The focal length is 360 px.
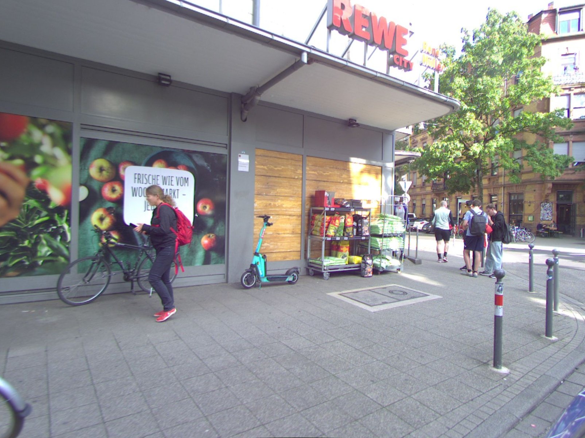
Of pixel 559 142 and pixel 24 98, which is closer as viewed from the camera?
pixel 24 98

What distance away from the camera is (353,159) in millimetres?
8402

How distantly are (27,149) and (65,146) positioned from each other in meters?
0.44

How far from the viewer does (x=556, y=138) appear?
86.0ft

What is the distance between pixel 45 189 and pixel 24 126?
85 cm

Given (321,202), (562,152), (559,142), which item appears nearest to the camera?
(321,202)

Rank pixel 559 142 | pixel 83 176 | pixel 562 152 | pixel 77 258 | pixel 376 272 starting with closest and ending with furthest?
pixel 77 258
pixel 83 176
pixel 376 272
pixel 562 152
pixel 559 142

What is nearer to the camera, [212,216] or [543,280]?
[212,216]

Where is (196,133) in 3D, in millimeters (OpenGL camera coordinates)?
(-1656, 1429, -6258)

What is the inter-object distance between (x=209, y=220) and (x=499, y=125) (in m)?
27.3

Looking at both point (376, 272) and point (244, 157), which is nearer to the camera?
point (244, 157)

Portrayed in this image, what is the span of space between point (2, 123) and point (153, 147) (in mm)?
1900

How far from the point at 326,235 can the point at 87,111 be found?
4560 mm

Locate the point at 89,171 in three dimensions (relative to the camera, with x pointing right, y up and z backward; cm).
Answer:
(-301, 69, -544)

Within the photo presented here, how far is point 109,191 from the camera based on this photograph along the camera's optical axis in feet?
18.4

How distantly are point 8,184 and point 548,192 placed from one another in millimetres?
34536

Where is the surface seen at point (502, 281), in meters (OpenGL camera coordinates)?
(4.57, -1.32, -7.84)

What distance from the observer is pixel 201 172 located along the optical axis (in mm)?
6378

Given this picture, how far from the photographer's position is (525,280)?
26.8ft

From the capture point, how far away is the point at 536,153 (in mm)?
24895

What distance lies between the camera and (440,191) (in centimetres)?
4291

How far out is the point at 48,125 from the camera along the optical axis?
16.9ft

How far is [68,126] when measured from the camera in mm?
5274
